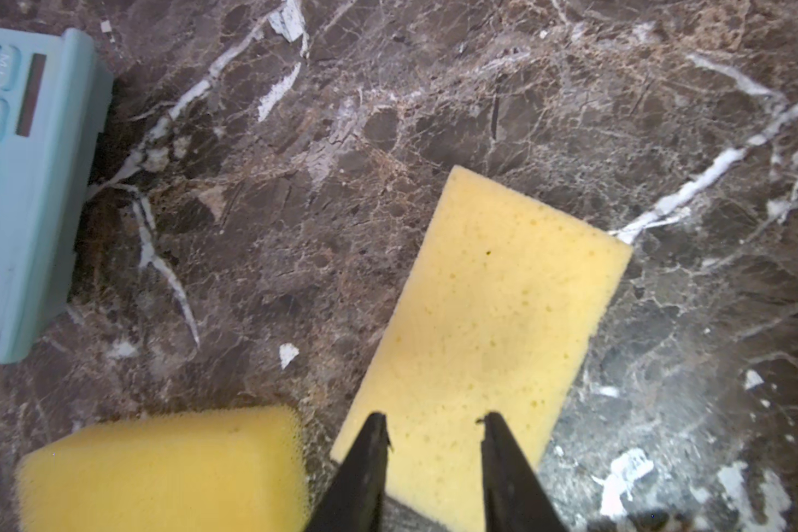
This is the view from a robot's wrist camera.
Which side of the pale sponge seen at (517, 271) needs a block so the calculator can't slide sideways into it, left or right, from the camera's view?
left
In which direction, rightward or leftward from the camera, would a sideways sweep of the pale sponge bring it into contact with the calculator?
leftward
